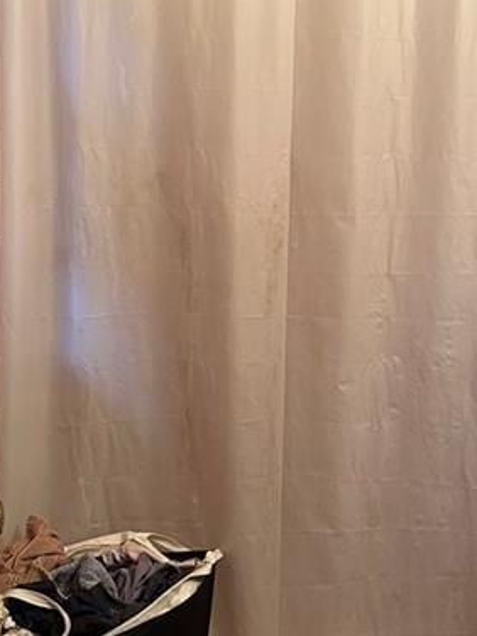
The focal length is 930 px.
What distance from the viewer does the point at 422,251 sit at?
1.76 m

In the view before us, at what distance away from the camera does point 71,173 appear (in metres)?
1.73

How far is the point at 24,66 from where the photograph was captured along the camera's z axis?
167 centimetres

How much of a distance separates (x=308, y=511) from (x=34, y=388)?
59cm

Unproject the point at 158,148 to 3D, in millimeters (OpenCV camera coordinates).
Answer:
(-150, -319, 1735)

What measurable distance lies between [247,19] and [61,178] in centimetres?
45

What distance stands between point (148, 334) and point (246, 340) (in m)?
0.19

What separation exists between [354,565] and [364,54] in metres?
1.01

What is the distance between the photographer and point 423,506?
6.13 ft

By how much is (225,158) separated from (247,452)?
1.89ft

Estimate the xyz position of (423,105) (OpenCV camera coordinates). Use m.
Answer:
(0.35, -0.40, 1.72)

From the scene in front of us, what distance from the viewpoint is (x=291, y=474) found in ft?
6.09

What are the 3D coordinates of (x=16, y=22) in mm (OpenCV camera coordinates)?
(-393, -524, 1647)

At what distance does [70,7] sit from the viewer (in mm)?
1667

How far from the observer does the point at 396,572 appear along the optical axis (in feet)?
6.24

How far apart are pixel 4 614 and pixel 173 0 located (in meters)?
1.10

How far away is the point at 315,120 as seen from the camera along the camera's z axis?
1.72 meters

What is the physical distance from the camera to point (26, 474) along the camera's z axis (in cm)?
181
